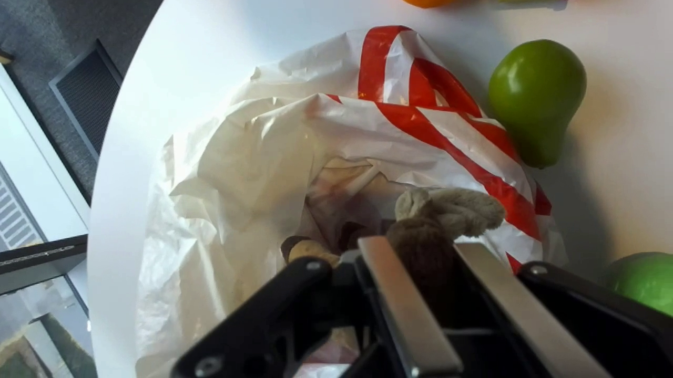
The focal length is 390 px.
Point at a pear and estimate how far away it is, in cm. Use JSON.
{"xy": [539, 97], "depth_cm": 27.7}
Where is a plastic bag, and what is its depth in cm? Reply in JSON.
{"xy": [242, 158], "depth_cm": 28.6}
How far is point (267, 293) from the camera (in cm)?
10.3
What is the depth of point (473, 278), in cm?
11.6
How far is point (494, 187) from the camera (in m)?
0.269
